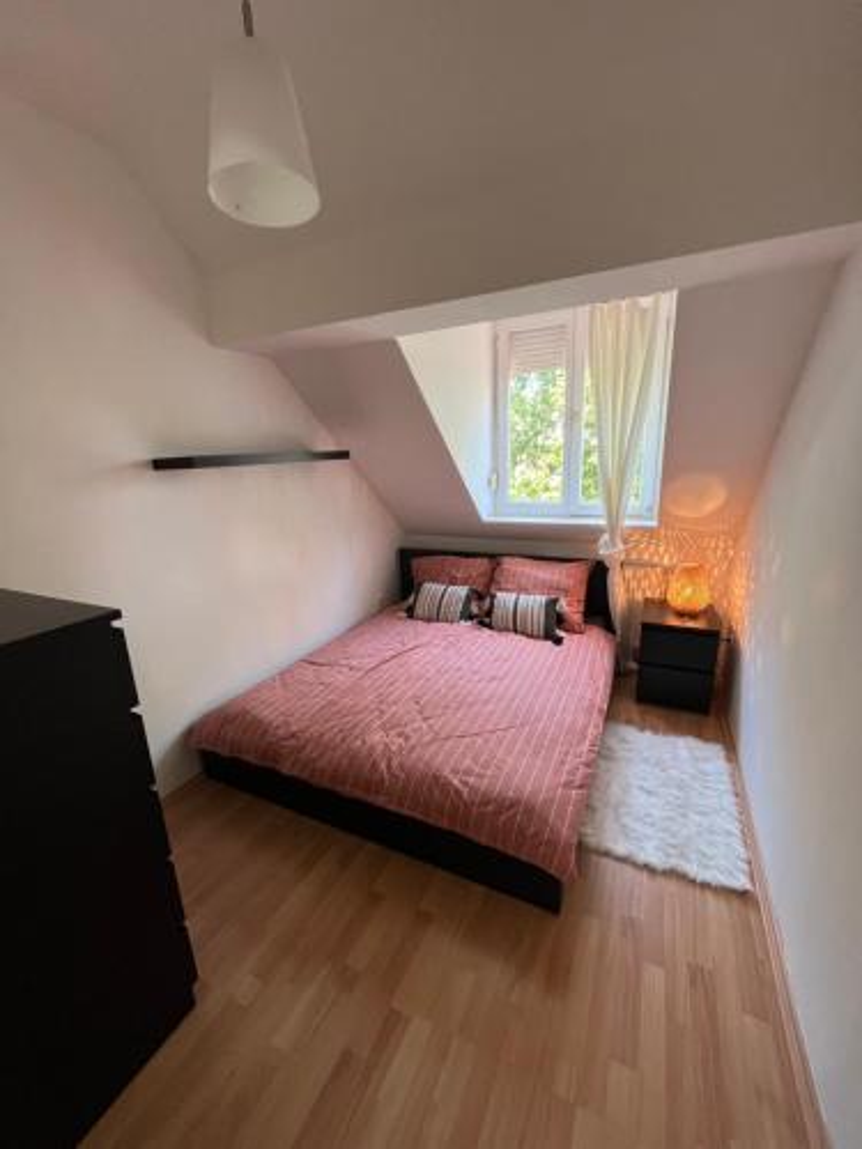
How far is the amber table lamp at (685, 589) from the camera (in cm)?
266.6
